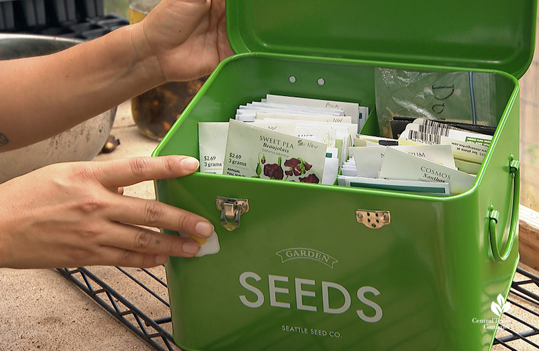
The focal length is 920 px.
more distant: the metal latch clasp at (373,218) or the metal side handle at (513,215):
The metal side handle
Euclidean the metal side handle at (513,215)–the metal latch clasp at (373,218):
193 mm
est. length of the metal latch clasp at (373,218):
24 mm
